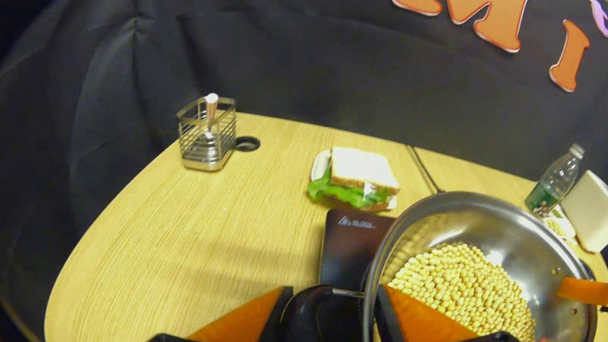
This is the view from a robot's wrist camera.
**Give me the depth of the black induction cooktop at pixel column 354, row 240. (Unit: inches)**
9.3

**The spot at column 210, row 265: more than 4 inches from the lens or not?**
Yes.

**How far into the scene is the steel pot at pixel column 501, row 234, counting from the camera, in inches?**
7.8

